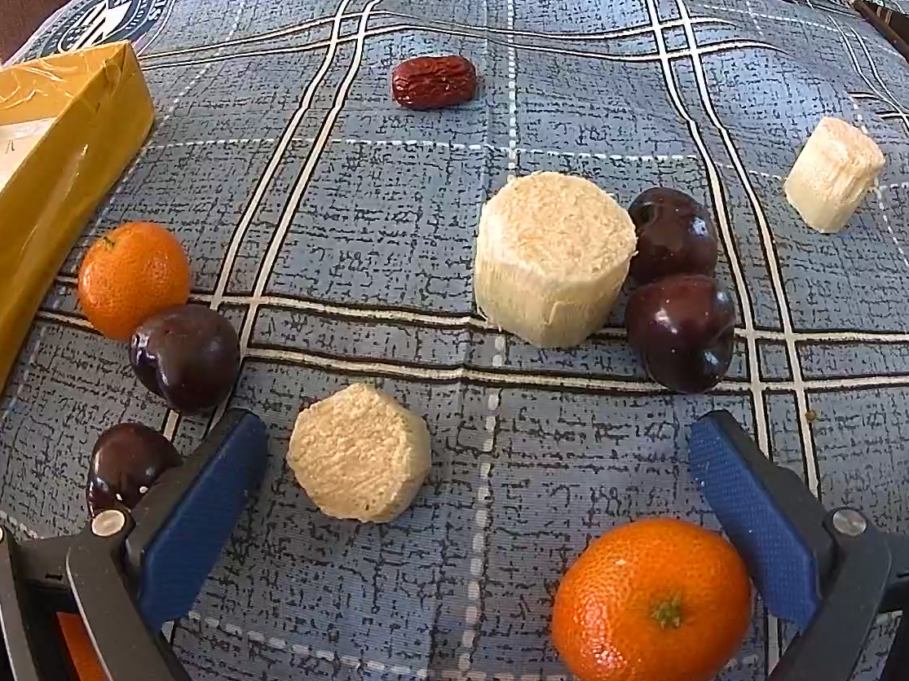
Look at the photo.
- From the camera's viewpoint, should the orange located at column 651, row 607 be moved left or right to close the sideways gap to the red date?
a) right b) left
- b)
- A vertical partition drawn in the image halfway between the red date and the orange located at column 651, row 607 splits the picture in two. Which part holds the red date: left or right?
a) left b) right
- a)
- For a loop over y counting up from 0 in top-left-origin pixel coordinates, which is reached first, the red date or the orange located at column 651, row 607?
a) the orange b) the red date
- b)
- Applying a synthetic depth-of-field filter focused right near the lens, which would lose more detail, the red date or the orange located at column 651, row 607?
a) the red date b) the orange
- a)
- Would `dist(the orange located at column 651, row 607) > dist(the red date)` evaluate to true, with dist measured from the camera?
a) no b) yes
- a)
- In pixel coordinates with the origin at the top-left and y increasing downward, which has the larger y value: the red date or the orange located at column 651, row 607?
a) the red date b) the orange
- b)
